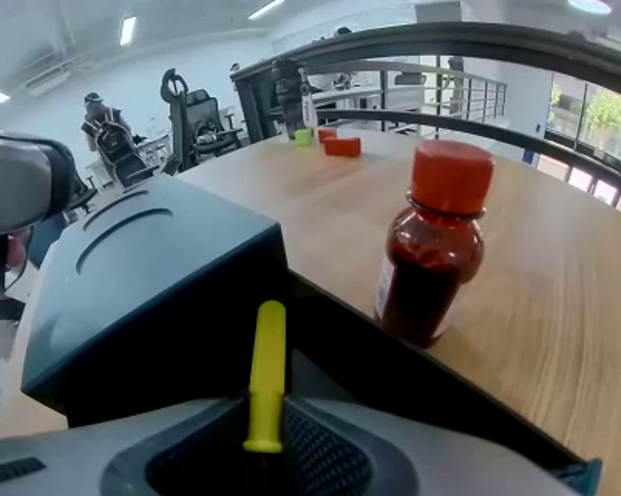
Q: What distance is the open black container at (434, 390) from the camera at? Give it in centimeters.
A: 8.5
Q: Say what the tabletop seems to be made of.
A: It seems to be made of light-colored wood.
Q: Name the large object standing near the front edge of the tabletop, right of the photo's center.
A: a bottle with a red cap
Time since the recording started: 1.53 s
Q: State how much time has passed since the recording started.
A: 1.53 s
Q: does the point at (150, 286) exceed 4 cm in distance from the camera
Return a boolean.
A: true
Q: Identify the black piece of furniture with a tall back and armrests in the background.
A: an office chair
